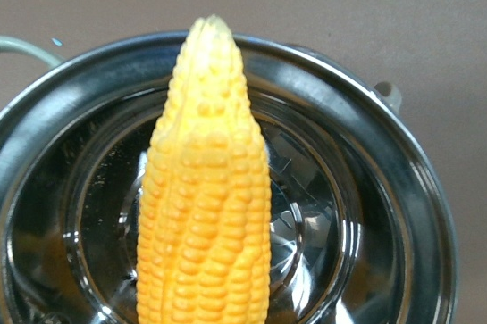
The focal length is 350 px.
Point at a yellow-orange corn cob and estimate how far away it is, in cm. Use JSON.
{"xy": [204, 252], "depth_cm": 10.0}
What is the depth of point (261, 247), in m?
0.105
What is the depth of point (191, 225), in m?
0.098
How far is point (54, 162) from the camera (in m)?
0.150
